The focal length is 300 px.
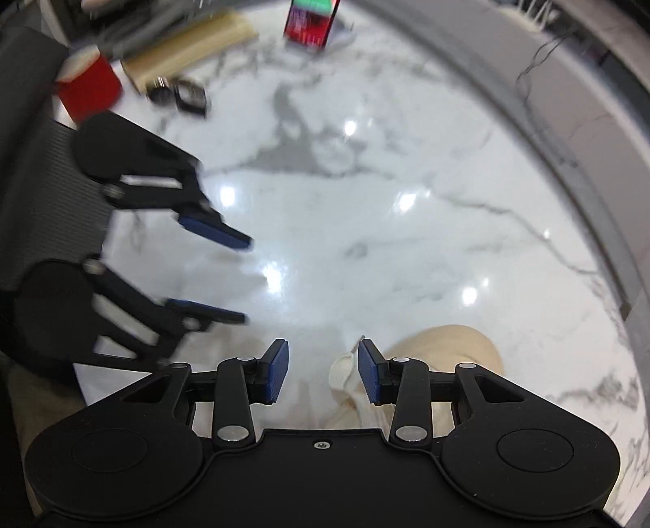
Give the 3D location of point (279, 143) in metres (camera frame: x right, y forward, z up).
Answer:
(-0.044, 0.294, 0.136)

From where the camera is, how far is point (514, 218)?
0.919ft

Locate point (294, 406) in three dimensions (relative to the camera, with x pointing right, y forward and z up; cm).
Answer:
(-2.2, 22.0, -10.3)

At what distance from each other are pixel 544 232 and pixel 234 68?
1.463 feet

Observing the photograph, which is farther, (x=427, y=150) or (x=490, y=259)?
(x=427, y=150)

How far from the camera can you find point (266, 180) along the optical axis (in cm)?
27.9

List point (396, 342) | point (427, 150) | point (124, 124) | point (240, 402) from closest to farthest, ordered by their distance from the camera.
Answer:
1. point (240, 402)
2. point (124, 124)
3. point (396, 342)
4. point (427, 150)

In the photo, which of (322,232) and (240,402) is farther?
(322,232)

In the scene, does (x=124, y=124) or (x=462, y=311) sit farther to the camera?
(x=462, y=311)

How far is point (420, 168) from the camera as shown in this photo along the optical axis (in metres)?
0.292

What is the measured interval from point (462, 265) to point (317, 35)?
1.117ft

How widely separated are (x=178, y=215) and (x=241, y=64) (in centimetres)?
31.3

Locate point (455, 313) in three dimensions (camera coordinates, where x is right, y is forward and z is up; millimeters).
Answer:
(116, 247, -35)

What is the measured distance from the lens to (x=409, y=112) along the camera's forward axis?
0.317 meters

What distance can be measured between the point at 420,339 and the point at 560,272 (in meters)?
0.213

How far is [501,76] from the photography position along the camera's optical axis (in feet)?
3.146

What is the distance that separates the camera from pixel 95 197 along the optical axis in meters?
0.113

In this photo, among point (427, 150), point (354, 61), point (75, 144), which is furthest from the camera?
point (354, 61)

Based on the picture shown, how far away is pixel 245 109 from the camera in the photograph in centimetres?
30.9

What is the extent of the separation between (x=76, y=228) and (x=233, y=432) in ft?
0.388

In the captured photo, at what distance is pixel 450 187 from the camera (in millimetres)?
286

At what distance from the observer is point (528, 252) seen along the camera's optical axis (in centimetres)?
26.9

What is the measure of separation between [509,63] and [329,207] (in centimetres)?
129.9
